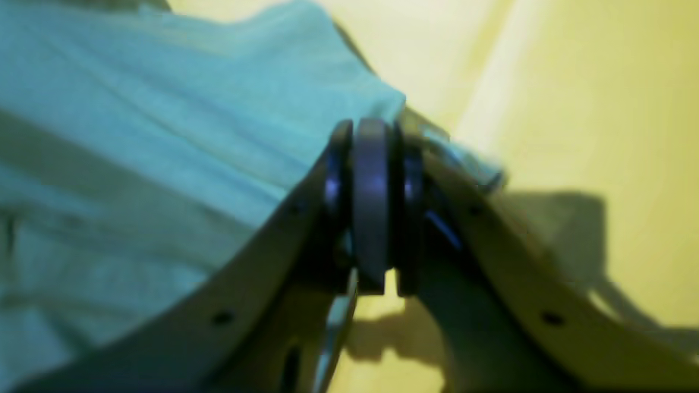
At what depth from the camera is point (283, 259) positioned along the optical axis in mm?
73

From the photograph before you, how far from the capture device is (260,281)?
6.8 centimetres

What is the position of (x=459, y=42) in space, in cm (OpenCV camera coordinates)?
(4.9, -6.9, 17.8)

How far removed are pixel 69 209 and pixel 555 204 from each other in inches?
8.21

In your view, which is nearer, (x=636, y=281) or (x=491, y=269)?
(x=491, y=269)

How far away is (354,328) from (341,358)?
0.016m

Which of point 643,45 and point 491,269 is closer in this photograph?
point 491,269

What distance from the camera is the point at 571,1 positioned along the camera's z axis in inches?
6.68

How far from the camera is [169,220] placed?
182 mm

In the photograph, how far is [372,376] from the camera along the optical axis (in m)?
0.200

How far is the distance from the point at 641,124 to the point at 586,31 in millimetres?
47

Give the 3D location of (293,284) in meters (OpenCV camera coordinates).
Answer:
(-0.009, 0.014, 0.070)

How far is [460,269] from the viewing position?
79 mm

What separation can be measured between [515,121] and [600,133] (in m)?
0.037

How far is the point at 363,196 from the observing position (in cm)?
8.9

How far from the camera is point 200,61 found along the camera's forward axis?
0.171 meters

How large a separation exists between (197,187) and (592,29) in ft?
0.600

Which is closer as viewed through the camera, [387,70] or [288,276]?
[288,276]

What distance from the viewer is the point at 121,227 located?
184 millimetres

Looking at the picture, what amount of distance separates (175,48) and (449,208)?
14.2 cm

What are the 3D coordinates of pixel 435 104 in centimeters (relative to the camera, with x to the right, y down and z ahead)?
(3.9, -4.1, 18.2)
